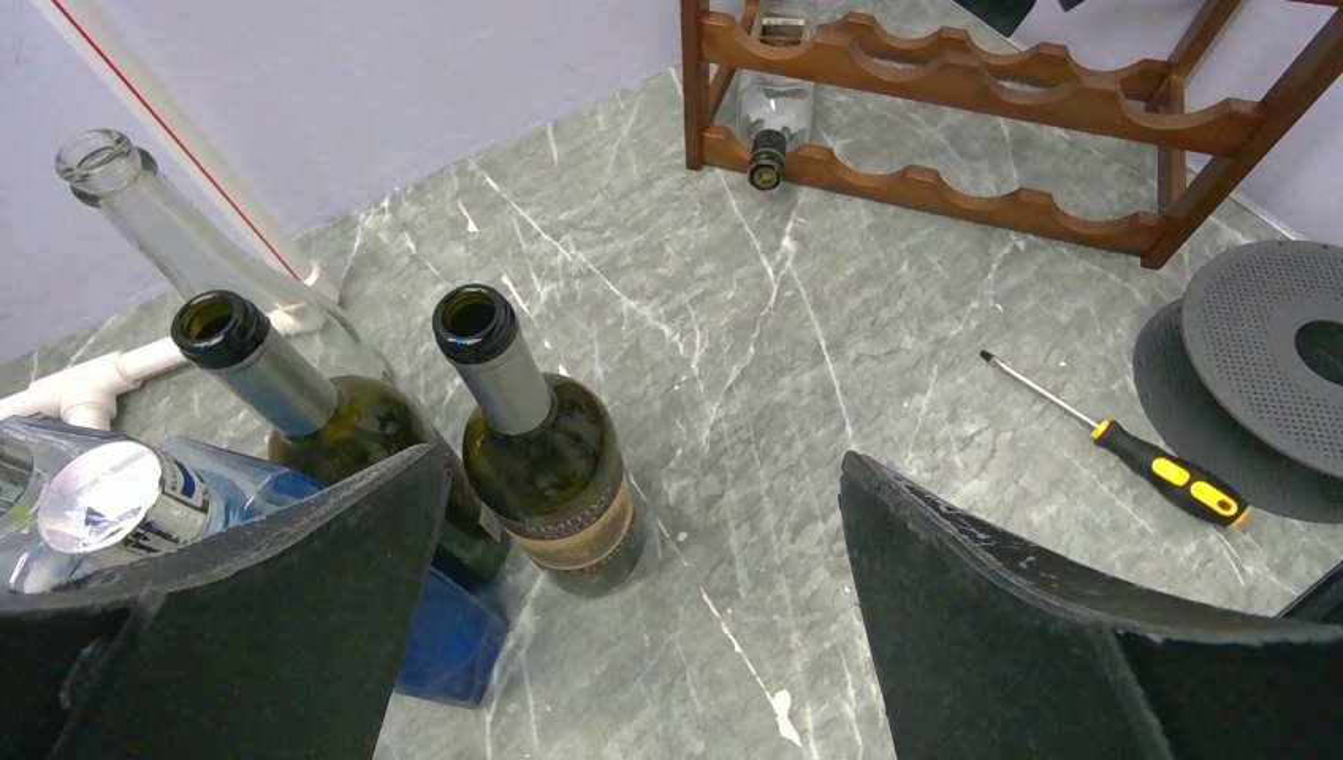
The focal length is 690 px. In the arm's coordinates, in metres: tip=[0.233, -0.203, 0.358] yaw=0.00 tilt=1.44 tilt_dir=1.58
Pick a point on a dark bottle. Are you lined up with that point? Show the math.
Dark bottle: pixel (347, 420)
Where the gripper would land if it went straight down: (673, 691)
Error right in the picture ~ -0.143 m
Error up in the picture ~ 0.081 m
Picture right, in the arm's axes = (cos(yaw), sin(yaw)) = (cos(0.00), sin(0.00)) = (1.000, 0.000)
Picture up, in the arm's axes = (-sin(yaw), cos(yaw)) = (0.000, 1.000)
Move = error right * picture right + error up * picture up = -0.143 * (1.000, 0.000) + 0.081 * (0.000, 1.000) = (-0.143, 0.081) m
Target = tip + move = (0.233, -0.203) + (-0.143, 0.081) = (0.090, -0.122) m
Distance to move = sqrt((-0.143)**2 + 0.081**2) = 0.164 m
Lined up (within 0.02 m)? 0.164 >= 0.02, so no
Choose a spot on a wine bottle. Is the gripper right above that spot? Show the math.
Wine bottle: pixel (547, 475)
Where the gripper would land if it went straight down: (673, 691)
Error right in the picture ~ -0.054 m
Error up in the picture ~ 0.065 m
Picture right, in the arm's axes = (cos(yaw), sin(yaw)) = (cos(0.00), sin(0.00)) = (1.000, 0.000)
Picture up, in the arm's axes = (-sin(yaw), cos(yaw)) = (0.000, 1.000)
Move = error right * picture right + error up * picture up = -0.054 * (1.000, 0.000) + 0.065 * (0.000, 1.000) = (-0.054, 0.065) m
Target = tip + move = (0.233, -0.203) + (-0.054, 0.065) = (0.179, -0.138) m
Distance to move = sqrt((-0.054)**2 + 0.065**2) = 0.085 m
Lined up (within 0.02 m)? 0.085 >= 0.02, so no
